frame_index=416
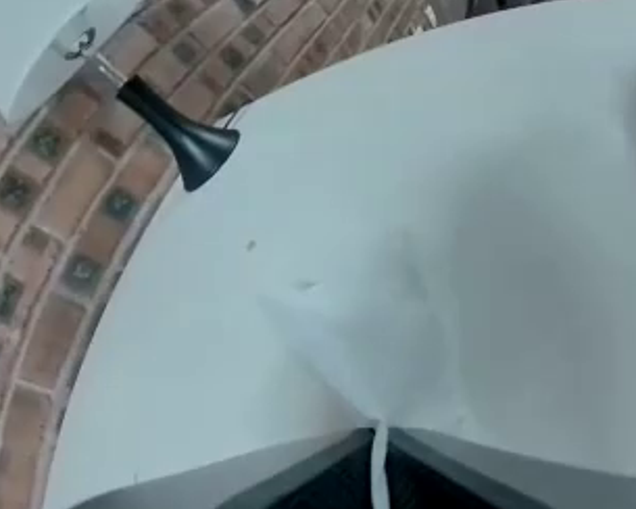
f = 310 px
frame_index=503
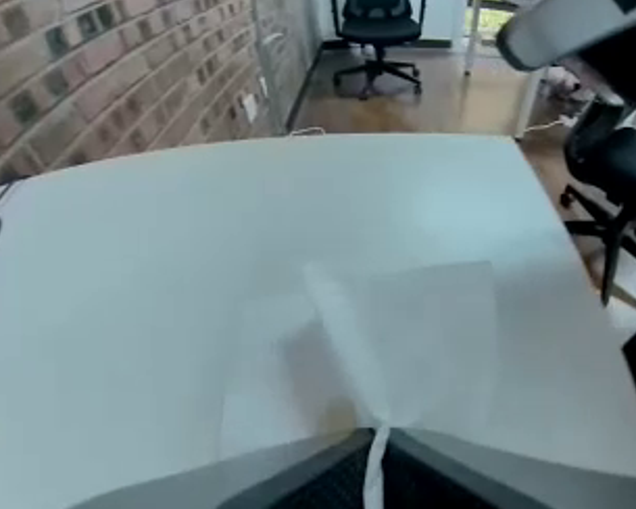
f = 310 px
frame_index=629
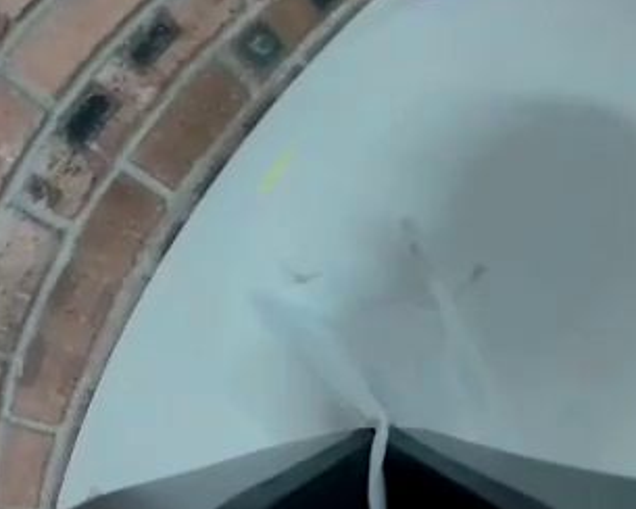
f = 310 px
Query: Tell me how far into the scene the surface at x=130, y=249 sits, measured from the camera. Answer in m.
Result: around 0.256m
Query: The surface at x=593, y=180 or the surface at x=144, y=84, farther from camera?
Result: the surface at x=144, y=84
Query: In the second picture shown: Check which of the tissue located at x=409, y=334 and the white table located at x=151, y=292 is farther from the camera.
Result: the white table
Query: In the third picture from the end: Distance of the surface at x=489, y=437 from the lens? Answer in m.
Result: around 0.097m
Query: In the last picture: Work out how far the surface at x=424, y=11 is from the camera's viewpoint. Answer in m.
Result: around 0.237m
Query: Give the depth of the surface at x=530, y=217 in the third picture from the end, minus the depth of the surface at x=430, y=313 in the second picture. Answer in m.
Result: -0.020m
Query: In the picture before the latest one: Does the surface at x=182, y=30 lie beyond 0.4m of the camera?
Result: yes
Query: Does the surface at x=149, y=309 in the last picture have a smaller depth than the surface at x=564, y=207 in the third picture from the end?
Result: no
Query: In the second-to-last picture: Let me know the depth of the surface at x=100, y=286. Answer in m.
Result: around 0.174m
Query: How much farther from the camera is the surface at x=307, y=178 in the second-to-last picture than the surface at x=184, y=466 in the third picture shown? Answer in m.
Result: 0.057m
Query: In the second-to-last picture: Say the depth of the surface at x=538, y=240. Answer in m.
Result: around 0.148m
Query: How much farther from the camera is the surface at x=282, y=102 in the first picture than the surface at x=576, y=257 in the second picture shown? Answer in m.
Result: 0.216m
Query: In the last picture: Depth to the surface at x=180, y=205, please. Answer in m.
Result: around 0.274m
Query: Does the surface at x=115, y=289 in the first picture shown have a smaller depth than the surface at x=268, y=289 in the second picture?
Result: no
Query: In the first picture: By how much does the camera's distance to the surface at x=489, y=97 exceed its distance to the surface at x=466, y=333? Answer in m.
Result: around 0.045m
